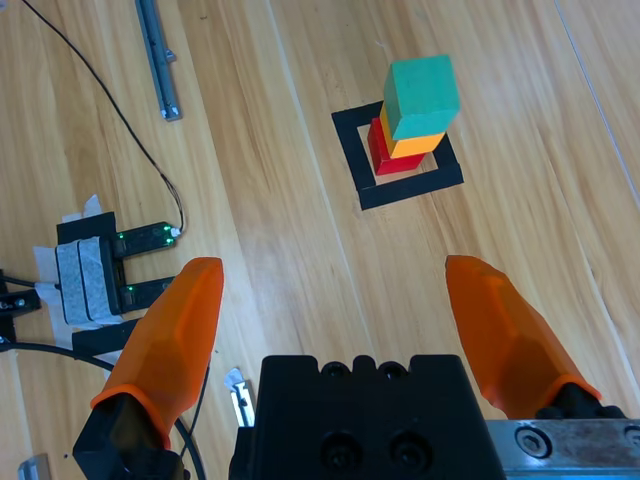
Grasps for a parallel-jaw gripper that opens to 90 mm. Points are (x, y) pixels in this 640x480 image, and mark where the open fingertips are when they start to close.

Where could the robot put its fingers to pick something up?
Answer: [[368, 80], [464, 128]]

